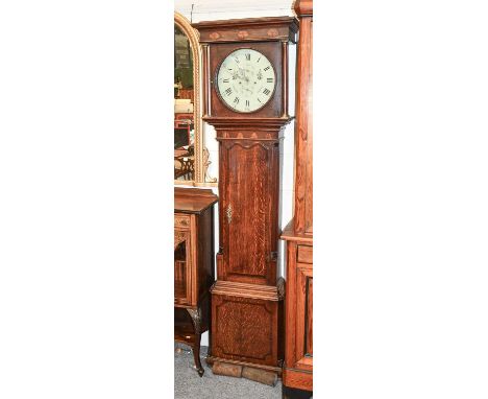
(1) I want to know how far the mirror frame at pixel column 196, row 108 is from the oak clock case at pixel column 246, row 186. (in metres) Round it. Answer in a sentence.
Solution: distance from the mirror frame at pixel column 196, row 108 to the oak clock case at pixel column 246, row 186 is roughly 0.67 m
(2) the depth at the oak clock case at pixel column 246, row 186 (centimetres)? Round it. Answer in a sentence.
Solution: Measured from the camera, the oak clock case at pixel column 246, row 186 is 425 cm away.
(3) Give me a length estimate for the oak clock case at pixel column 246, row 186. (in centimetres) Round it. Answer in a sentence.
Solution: The estimate for the length of the oak clock case at pixel column 246, row 186 is 203 cm.
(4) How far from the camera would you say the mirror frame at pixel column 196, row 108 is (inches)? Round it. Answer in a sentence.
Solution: From the lens, the mirror frame at pixel column 196, row 108 is about 180 in away.
